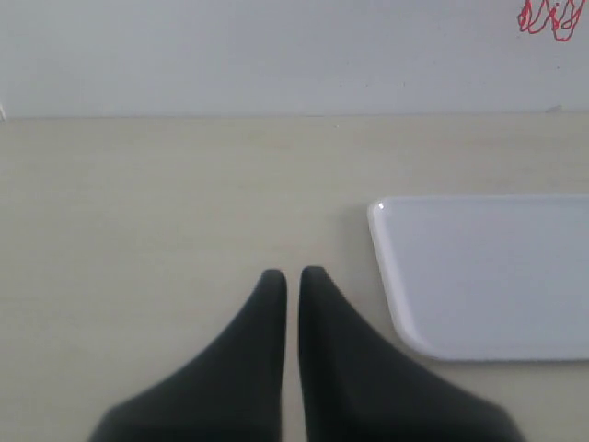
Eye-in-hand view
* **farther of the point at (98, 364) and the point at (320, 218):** The point at (320, 218).
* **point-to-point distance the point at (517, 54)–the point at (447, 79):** 93 mm.
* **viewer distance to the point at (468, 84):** 644 mm.
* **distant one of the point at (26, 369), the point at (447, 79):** The point at (447, 79).
